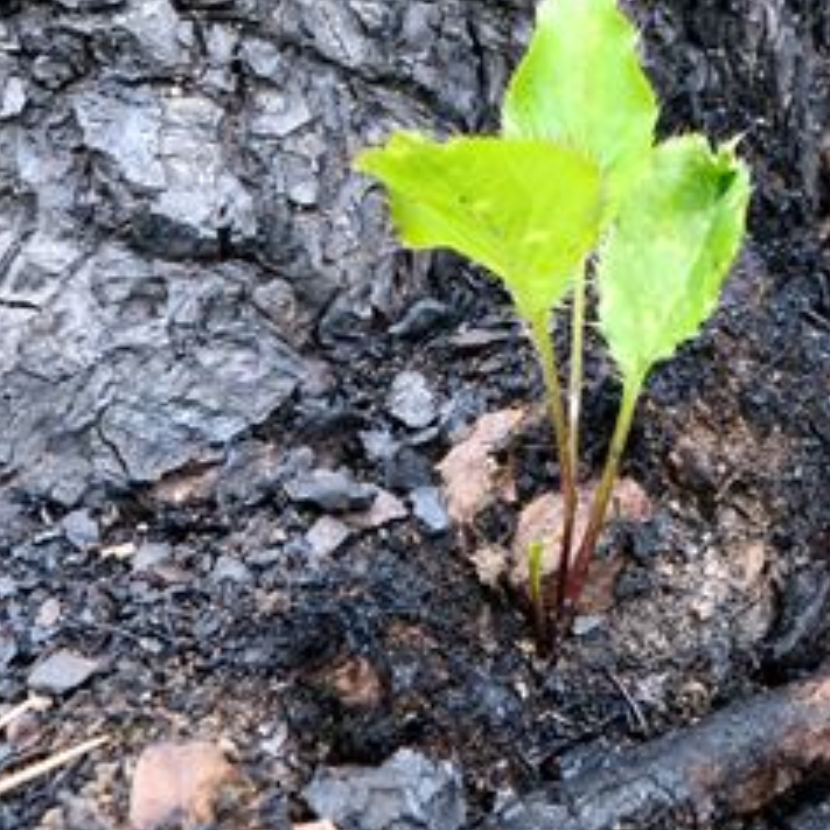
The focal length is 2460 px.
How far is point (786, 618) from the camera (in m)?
0.591
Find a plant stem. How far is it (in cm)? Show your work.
Position in the image: (572, 443)
Endpoints: (562, 628), (583, 264)
Size in pixels = sqrt((583 - 562)^2 + (628 - 264)^2) = 365 px
Real size ≈ 8.0 cm
Depth = focal length * real size / size in pixels = 2460 * 8.0 / 365 = 53.9 cm
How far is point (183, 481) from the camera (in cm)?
57.3
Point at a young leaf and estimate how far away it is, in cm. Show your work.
Position in the image: (670, 250)
Endpoints: (625, 386), (705, 141)
Size in pixels = sqrt((705 - 625)^2 + (386 - 141)^2) = 258 px
Real size ≈ 5.7 cm
Depth = focal length * real size / size in pixels = 2460 * 5.7 / 258 = 54.3 cm
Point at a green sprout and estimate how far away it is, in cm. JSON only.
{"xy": [576, 222], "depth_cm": 50.4}
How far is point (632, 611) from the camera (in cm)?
57.3
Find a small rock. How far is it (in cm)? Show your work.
Position in the image: (390, 800)
Endpoints: (302, 796), (464, 800)
Size in pixels = sqrt((464 - 302)^2 + (800 - 796)^2) = 162 px
Real size ≈ 3.4 cm
Depth = focal length * real size / size in pixels = 2460 * 3.4 / 162 = 51.6 cm
